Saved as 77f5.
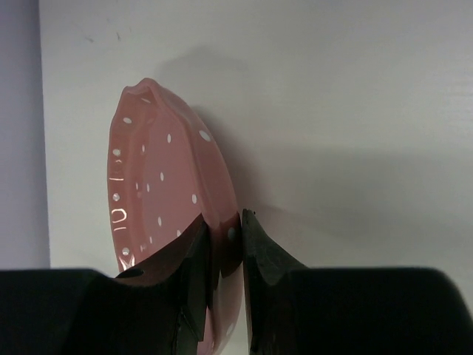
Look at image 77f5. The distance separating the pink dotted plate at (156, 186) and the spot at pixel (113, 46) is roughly 0.17 m.
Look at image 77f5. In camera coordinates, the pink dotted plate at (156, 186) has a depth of 0.23 m.
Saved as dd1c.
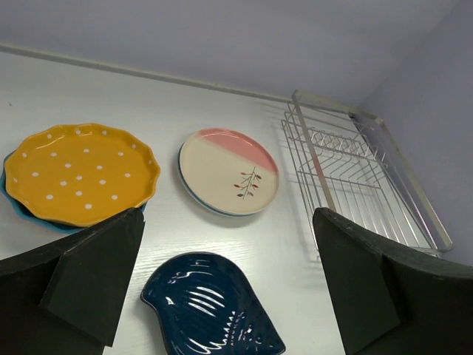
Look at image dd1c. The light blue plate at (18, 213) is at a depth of 0.35 m.
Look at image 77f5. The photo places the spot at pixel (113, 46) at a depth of 0.29 m.
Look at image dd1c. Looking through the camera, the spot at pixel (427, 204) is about 0.76 m away.
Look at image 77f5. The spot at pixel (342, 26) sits 0.16 m from the camera.
